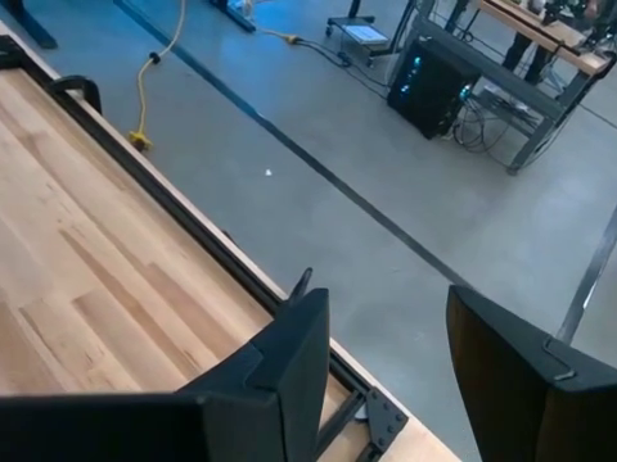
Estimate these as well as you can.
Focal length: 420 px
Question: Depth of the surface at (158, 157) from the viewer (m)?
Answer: 2.126 metres or so.

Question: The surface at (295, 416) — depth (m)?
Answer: Depth: 0.067 metres.

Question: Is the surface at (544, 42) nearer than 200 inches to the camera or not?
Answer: Yes

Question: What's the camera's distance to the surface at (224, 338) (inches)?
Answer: Roughly 21.8 inches.

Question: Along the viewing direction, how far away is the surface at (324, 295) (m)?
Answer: Somewhere near 0.099 metres.

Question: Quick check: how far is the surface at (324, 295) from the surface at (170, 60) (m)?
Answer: It comes to 3.021 metres.

